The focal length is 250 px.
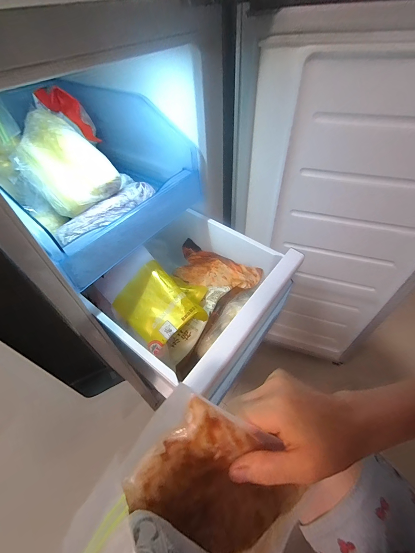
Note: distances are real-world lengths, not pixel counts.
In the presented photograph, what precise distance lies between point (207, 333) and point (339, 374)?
0.664m

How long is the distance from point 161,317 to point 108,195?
208 mm

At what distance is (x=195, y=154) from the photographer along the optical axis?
16.41 inches

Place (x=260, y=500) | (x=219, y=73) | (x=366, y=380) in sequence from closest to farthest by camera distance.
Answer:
(x=260, y=500)
(x=219, y=73)
(x=366, y=380)

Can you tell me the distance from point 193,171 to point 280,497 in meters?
0.443

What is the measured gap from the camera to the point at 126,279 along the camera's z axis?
43.3cm

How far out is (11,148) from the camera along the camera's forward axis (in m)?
0.350

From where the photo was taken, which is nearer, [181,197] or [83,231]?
[83,231]

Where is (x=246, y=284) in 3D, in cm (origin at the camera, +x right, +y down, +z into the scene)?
(7.7, 1.6, 49.3)

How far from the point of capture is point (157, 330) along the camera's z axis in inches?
15.48

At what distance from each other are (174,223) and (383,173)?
38.8 cm

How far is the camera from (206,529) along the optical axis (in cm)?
20.3

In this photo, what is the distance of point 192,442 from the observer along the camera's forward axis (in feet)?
0.632

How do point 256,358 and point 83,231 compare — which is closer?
point 83,231

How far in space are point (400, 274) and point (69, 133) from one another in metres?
0.630

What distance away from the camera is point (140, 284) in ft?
1.388

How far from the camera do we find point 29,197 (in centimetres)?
35.3

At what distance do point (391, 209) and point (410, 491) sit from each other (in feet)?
1.386

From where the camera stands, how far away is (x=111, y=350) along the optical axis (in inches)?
14.61

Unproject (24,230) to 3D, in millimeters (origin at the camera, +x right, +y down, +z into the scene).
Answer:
(-181, -46, 244)

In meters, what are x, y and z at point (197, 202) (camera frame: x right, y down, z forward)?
(-0.020, -0.144, 0.482)

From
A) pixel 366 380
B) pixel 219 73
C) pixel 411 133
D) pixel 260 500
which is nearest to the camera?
pixel 260 500
